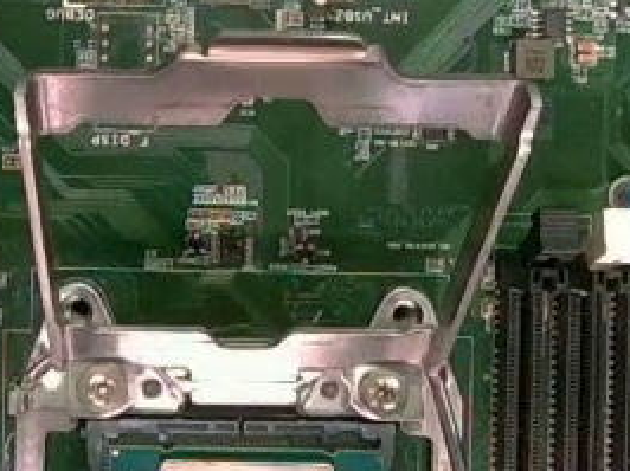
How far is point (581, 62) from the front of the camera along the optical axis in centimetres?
16.8

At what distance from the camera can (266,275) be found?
0.527 feet

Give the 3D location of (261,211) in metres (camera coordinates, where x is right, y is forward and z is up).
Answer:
(-0.009, 0.160, 0.004)

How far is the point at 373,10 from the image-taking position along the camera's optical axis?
163 mm

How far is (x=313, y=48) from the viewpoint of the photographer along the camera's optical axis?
10.2 centimetres

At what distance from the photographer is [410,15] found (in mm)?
164

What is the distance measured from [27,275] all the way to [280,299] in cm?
4.3

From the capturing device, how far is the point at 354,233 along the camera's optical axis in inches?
6.42

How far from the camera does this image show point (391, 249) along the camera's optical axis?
0.164 metres

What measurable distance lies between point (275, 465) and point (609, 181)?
75mm

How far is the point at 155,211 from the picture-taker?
158 mm

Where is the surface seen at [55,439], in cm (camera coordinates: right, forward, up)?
(-4.4, 15.4, -3.4)

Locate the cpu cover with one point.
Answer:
(148, 86)

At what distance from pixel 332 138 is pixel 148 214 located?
0.034 m

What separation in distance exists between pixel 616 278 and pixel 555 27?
0.144ft
